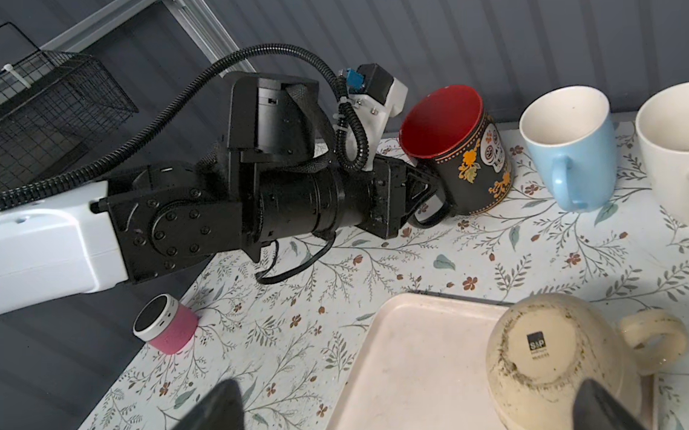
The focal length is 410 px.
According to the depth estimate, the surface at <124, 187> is 31.2cm from the camera.
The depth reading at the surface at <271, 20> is 70.4cm.
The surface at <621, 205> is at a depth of 37.7cm.
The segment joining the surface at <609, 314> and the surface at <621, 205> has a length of 11.7cm.
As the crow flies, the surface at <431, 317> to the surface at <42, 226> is 32.2cm.
